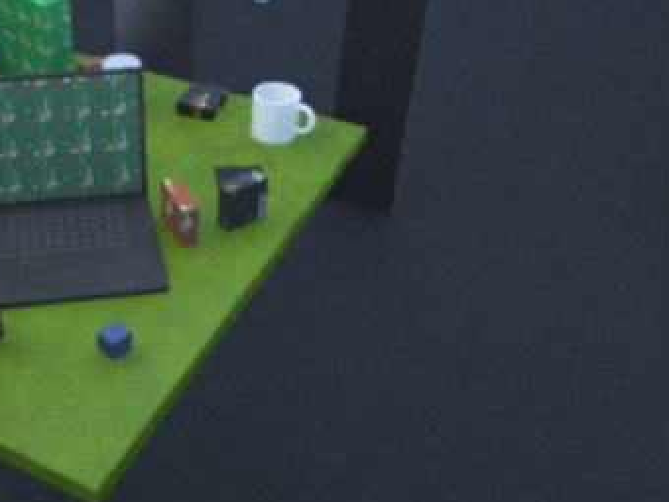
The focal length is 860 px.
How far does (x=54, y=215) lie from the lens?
1.299m

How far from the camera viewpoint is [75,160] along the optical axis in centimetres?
130.7

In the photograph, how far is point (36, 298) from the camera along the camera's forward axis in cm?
114.9

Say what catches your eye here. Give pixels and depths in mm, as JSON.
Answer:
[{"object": "box", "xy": [243, 201], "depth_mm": 1326}, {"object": "cube", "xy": [115, 339], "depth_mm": 1082}]

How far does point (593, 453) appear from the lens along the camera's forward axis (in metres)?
2.280

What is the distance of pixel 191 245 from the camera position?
4.271 feet

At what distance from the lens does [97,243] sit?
4.137ft

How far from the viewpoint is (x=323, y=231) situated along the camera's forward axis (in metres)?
2.857
